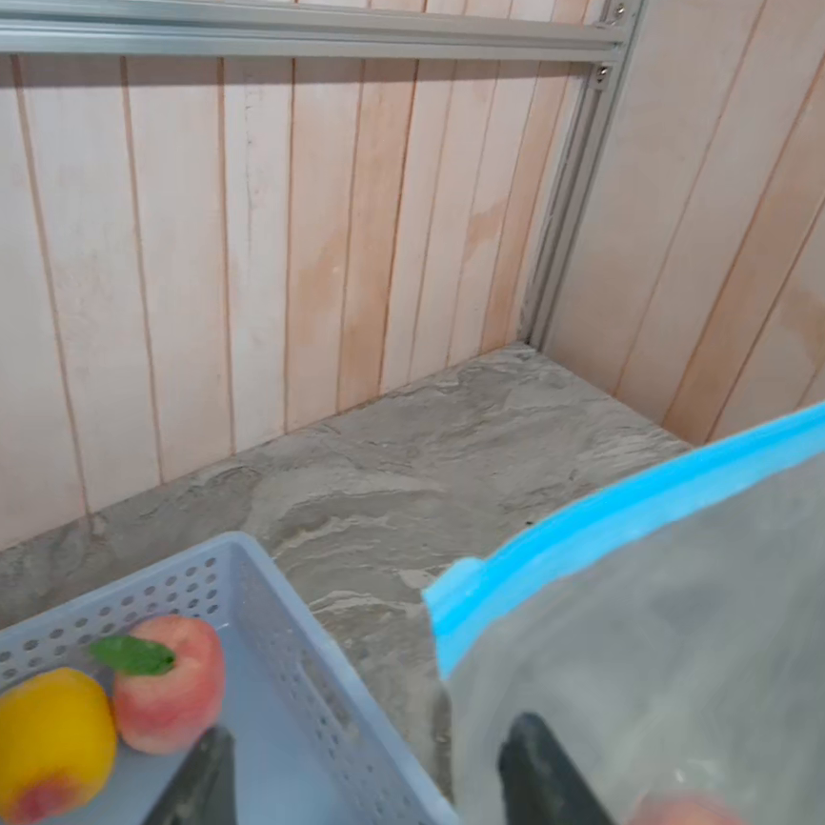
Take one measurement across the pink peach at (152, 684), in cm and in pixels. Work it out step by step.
Actual span ≈ 6.4 cm
Edge pixels: (113, 684), (224, 684)
Span in pixels = 224 - 113 = 111 px
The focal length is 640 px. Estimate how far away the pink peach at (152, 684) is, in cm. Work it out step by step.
Distance = focal length × actual span / span in pixels = 640 × 6.4 / 111 = 36.9 cm
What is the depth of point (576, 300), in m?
0.849
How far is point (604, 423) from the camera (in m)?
0.765
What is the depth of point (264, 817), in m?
0.388
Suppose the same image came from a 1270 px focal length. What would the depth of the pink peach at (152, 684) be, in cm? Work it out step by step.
Distance = focal length × actual span / span in pixels = 1270 × 6.4 / 111 = 73.2 cm
